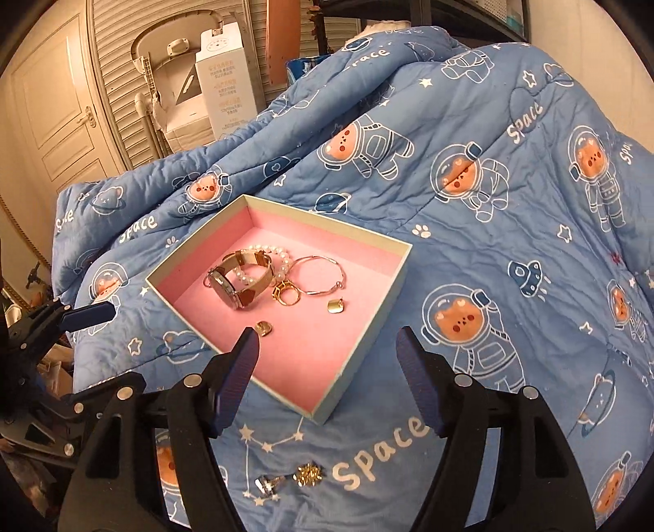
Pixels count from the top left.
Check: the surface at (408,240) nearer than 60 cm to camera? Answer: Yes.
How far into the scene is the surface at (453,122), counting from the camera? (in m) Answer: 0.219 m or so.
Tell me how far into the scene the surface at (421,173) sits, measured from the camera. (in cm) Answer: The surface at (421,173) sits about 26.4 cm away.
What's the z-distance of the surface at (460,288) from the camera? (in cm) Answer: 21.6 cm.
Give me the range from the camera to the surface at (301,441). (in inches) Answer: Approximately 5.6 in.
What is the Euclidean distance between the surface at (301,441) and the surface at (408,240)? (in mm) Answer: It comes to 220 mm.
